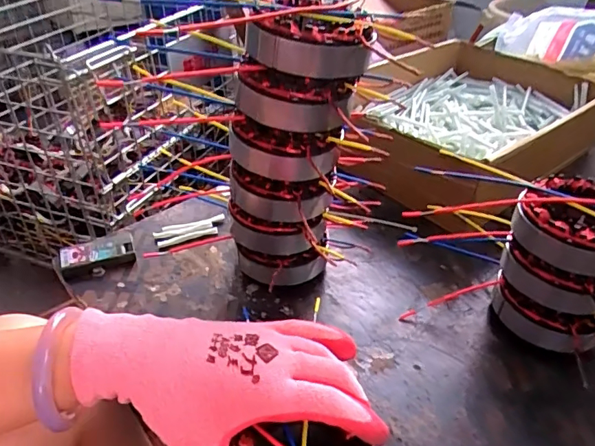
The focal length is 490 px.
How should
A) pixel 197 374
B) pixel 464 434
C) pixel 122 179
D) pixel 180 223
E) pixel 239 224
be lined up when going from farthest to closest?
1. pixel 122 179
2. pixel 180 223
3. pixel 239 224
4. pixel 464 434
5. pixel 197 374

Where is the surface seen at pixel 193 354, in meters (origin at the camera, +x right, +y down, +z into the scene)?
(-0.057, 0.073, 0.267)

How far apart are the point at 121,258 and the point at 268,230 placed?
0.522 ft

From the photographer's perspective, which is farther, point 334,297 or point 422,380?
point 334,297

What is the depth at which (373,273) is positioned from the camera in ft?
1.512

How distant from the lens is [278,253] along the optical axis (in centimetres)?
41.2

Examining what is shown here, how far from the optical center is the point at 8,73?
1.219 m

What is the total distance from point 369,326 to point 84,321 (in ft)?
0.743

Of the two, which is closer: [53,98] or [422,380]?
[422,380]

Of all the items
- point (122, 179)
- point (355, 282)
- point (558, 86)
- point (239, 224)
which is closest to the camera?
point (239, 224)

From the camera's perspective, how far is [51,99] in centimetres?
118.1

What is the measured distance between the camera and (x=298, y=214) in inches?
14.99

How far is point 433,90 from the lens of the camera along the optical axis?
2.296 feet

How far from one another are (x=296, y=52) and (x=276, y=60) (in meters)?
0.022

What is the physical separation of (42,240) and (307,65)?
3.351ft

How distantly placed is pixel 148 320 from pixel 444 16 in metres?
1.615

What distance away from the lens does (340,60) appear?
12.36 inches

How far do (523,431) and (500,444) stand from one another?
22 mm

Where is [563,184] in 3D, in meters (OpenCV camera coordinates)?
(0.207, -0.030, 0.384)

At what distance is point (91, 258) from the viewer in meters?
0.454

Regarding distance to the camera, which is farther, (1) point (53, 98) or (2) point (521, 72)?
(1) point (53, 98)

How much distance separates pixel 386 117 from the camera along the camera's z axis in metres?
0.657

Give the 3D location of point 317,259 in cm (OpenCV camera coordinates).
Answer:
(1.8, 3.3, 43.6)
